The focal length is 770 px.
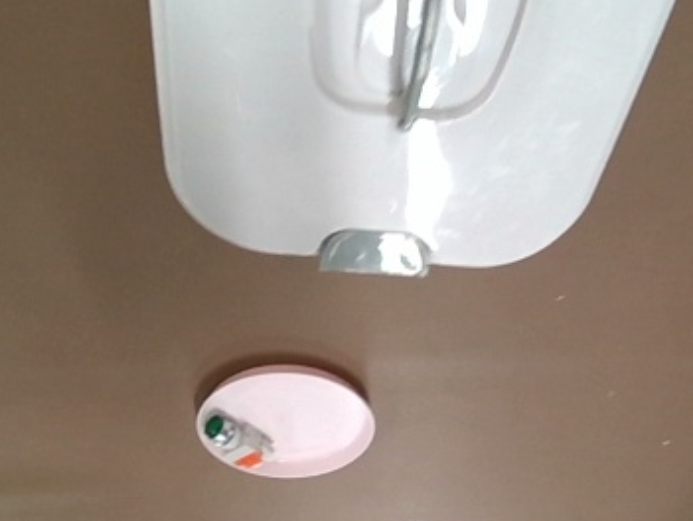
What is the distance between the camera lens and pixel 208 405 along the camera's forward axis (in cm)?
77.3

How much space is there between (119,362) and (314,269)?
225mm

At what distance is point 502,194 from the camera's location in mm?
429

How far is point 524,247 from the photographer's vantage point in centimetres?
45.3

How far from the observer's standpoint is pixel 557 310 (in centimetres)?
71.1

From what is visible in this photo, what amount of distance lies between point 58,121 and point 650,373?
1.978 feet

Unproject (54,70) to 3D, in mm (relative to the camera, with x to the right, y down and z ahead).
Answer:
(-199, -128, 543)

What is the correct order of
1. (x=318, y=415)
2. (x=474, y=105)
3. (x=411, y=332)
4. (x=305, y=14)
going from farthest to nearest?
(x=318, y=415), (x=411, y=332), (x=474, y=105), (x=305, y=14)

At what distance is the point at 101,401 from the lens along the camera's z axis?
0.783m

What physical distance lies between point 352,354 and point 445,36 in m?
0.424

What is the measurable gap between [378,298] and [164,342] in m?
0.207

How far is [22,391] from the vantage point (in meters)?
0.771

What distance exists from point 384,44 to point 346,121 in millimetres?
44

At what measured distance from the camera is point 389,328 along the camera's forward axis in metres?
0.721

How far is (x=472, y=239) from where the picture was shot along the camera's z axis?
44.9 centimetres

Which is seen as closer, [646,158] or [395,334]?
[646,158]

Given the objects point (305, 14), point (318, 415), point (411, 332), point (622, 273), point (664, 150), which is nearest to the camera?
point (305, 14)

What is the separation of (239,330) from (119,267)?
0.124 meters

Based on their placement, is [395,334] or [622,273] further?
[395,334]

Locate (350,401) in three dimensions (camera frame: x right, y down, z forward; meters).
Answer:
(0.004, 0.145, 0.774)

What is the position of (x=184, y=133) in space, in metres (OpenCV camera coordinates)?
(-0.081, -0.063, 0.397)

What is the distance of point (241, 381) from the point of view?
75.1cm

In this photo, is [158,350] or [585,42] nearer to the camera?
[585,42]
